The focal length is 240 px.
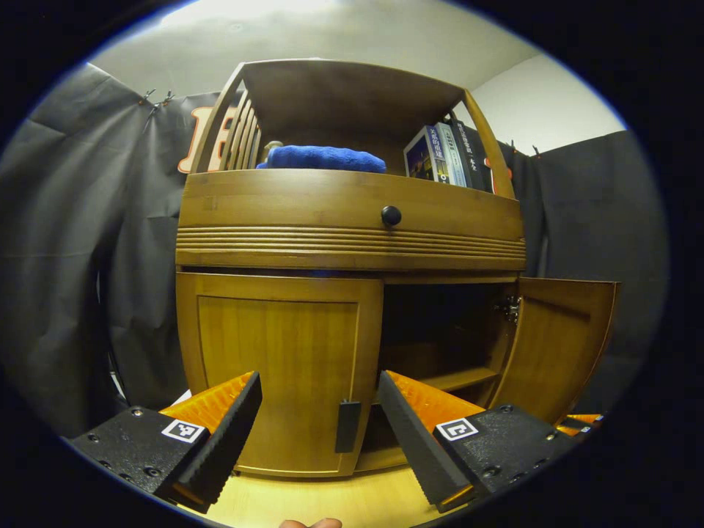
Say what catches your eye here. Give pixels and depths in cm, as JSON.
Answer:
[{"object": "round black knob", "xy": [391, 215], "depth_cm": 27.2}, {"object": "dark vertical handle", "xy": [347, 425], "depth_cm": 27.7}, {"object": "folded blue cloth", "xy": [325, 158], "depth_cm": 29.9}, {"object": "shelf", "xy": [460, 379], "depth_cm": 34.6}, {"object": "brown wooden double-door shoe cabinet", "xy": [350, 243], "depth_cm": 27.1}]

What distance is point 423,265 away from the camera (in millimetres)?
284

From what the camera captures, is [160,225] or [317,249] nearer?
[317,249]

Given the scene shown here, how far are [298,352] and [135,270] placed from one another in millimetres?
563

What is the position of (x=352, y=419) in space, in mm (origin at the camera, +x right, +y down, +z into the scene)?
(10, 260, 277)

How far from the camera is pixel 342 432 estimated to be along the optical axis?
277 millimetres

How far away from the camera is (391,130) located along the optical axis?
62.3cm

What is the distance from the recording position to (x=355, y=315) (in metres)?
0.282

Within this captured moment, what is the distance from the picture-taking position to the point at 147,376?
42.3 centimetres

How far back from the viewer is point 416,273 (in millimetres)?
291

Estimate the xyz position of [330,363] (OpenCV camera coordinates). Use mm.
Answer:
(-25, 147, 279)

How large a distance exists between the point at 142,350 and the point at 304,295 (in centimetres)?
61.6

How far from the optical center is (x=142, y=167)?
451 millimetres

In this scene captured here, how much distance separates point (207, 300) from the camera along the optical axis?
9.84 inches

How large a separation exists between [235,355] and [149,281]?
0.461 meters

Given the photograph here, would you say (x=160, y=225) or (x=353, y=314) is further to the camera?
(x=160, y=225)

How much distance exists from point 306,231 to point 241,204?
3.51 inches

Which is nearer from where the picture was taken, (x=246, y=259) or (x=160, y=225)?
(x=246, y=259)
